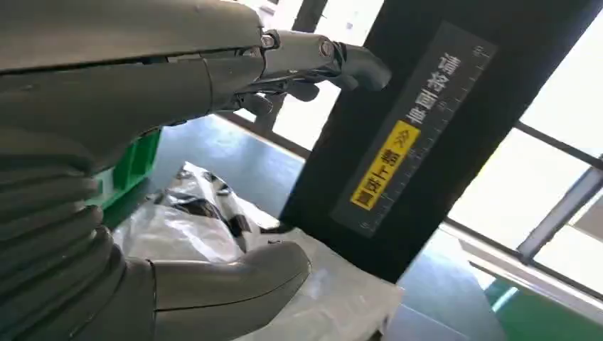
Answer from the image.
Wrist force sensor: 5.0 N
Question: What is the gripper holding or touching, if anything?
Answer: The gripper doesn't appear to be holding anything, though its lower finger is over or against a white plastic package.

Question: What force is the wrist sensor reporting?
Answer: The wrist sensor is reporting a force of 5.0 N.

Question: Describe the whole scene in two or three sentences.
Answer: A dark grey robotic hand reaches in from the left, above white plastic packaging on a grey surface. Behind it is a tall black panel with a strip of Chinese text, part of it on a yellow background. Something green is visible at the left, and bright windows fill much of the background.

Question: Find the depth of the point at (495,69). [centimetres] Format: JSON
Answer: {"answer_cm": 23.8}

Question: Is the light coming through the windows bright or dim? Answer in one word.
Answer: Bright

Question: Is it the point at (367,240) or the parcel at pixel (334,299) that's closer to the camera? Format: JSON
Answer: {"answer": "parcel at pixel (334,299)"}

